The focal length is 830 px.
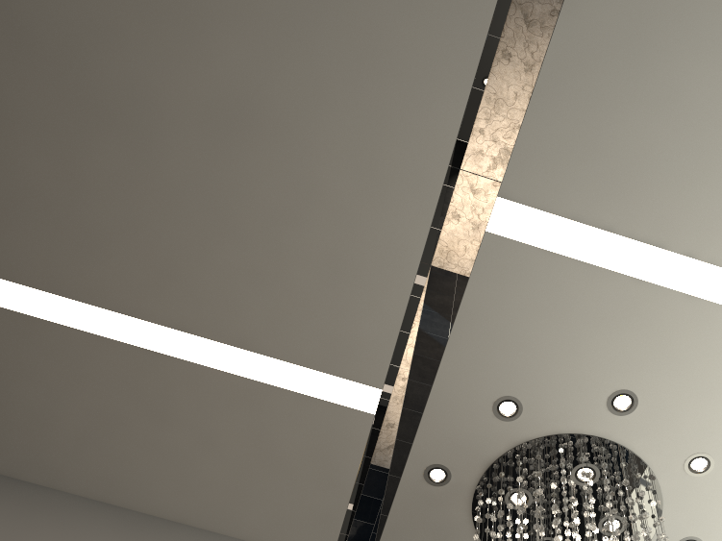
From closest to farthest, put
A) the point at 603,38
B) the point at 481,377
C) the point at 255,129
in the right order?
the point at 603,38, the point at 255,129, the point at 481,377

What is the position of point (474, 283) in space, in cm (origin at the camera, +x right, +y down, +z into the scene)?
(66, 8, 495)

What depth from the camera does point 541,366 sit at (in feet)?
16.7

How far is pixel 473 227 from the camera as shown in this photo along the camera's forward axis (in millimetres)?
4829

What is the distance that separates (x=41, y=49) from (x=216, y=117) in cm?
93

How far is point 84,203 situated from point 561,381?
2997 millimetres

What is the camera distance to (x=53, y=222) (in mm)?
5216

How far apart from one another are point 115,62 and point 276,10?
900mm

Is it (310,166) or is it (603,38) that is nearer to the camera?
(603,38)

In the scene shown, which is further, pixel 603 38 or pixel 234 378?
pixel 234 378

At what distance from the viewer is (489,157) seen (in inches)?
184

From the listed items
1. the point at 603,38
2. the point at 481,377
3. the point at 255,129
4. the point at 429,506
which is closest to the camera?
the point at 603,38

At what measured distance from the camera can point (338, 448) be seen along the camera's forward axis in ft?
18.2

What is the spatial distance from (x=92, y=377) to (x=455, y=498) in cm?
257

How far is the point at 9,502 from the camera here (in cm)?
586

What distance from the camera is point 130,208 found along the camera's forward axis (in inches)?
201

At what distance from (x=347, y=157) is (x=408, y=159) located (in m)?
0.33

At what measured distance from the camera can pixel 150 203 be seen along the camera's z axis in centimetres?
507

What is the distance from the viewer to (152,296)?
209 inches

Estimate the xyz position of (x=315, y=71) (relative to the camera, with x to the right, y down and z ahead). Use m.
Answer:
(-0.22, -0.96, 4.66)

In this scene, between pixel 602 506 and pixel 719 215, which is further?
pixel 602 506

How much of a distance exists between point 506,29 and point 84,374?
333cm

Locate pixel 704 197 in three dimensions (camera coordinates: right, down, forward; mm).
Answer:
(1813, -378, 4569)
